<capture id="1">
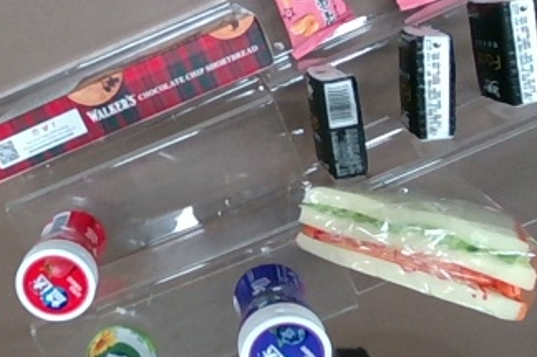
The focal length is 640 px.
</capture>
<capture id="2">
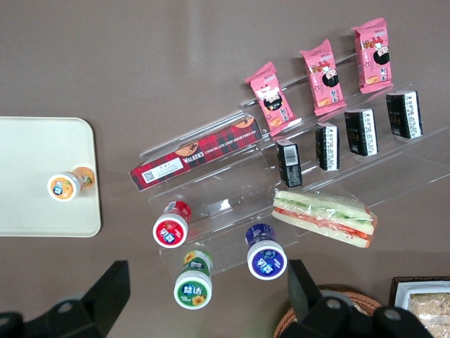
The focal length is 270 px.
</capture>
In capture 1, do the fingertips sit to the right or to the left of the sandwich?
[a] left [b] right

a

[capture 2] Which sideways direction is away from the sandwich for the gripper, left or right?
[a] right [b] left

b

